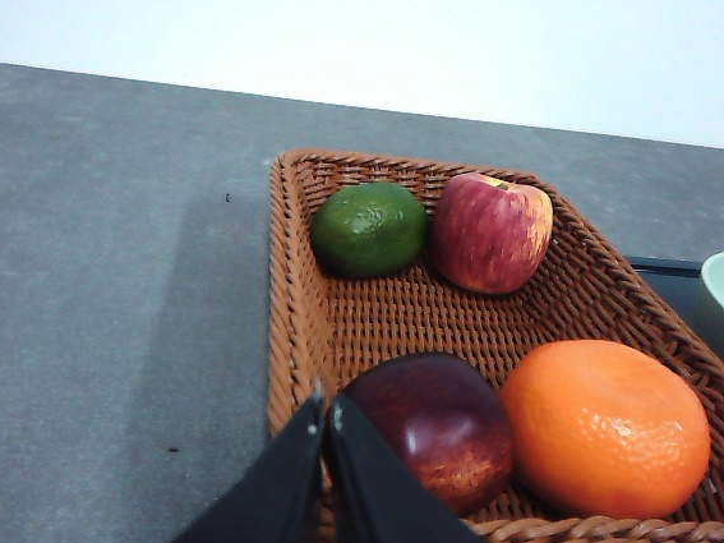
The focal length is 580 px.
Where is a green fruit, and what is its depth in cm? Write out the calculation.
Position in the image: (369, 229)
Edge pixels: (310, 229), (427, 229)
Apparent size = 427 - 310 = 117 px
True size ~ 7.3 cm
Distance from the camera = focal length * true size / apparent size = 580 * 7.3 / 117 = 36.2 cm
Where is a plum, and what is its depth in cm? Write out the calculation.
Position in the image: (437, 429)
Edge pixels: (392, 360), (501, 489)
Apparent size = sqrt((501 - 392)**2 + (489 - 360)**2) = 169 px
True size ~ 5.8 cm
Distance from the camera = focal length * true size / apparent size = 580 * 5.8 / 169 = 19.9 cm
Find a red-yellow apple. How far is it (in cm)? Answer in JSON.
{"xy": [492, 231], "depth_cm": 33.3}
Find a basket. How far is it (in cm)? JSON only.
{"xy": [419, 320], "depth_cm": 34.1}
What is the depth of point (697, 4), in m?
0.677
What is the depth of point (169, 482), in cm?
24.0
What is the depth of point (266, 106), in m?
0.679
